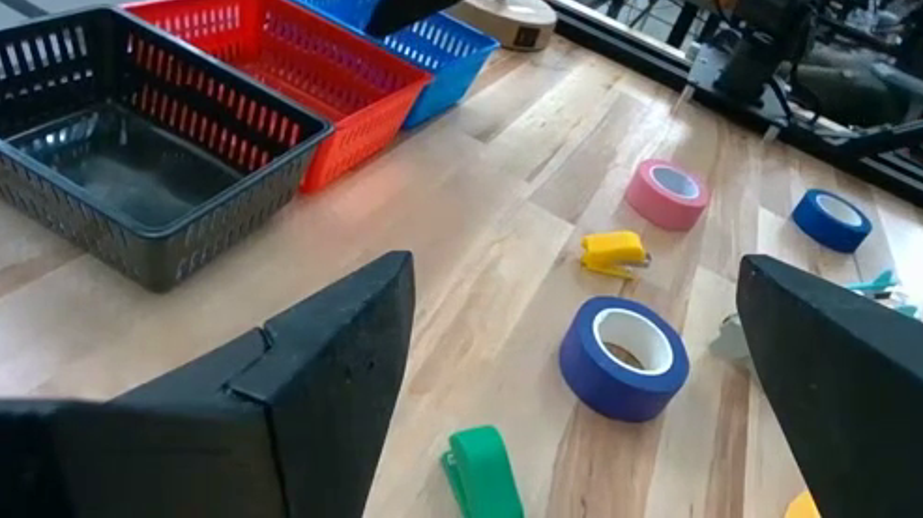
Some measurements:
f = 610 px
Operator: If someone denied that the pink tape roll @ (667, 197) is nearer the camera than the blue tape roll @ (626, 393), would they be right or wrong?
Robot: Right.
Operator: Does the pink tape roll @ (667, 197) come before or after the image centre in a left-to-right scan?
Robot: After.
Operator: Because of the pink tape roll @ (667, 197), which side of the frame is the safe lane, right or left?
Robot: Left.
